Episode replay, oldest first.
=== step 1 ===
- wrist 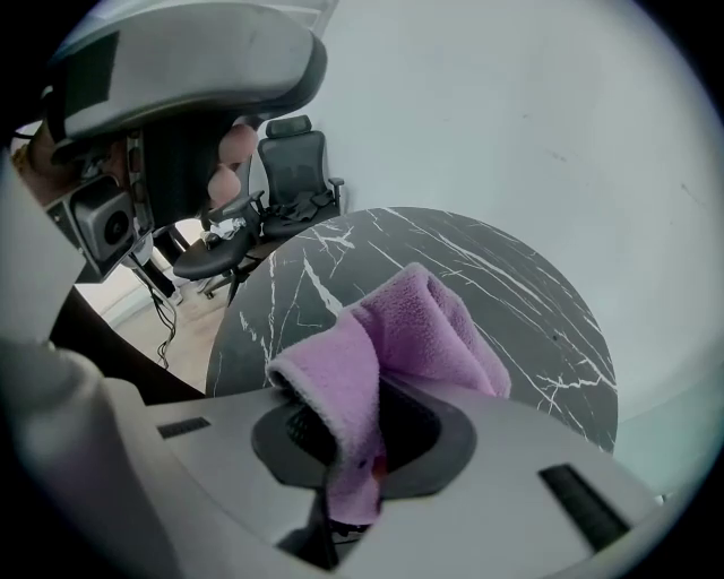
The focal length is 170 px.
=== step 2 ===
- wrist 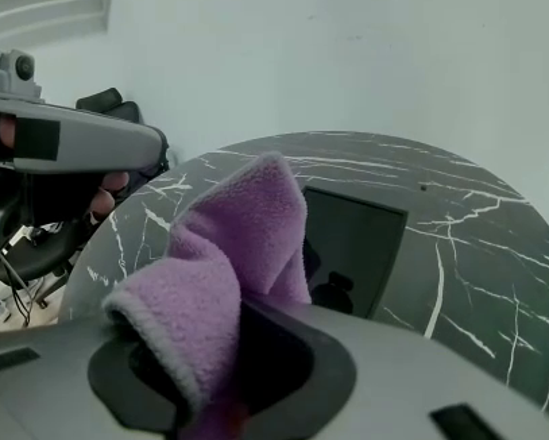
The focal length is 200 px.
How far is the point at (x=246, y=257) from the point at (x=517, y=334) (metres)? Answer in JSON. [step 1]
{"result_m": 1.477}
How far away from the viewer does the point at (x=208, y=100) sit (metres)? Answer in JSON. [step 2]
{"result_m": 0.829}
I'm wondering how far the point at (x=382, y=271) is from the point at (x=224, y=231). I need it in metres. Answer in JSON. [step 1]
{"result_m": 1.217}
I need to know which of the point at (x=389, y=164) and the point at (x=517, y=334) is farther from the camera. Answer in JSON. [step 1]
{"result": "point at (x=389, y=164)"}
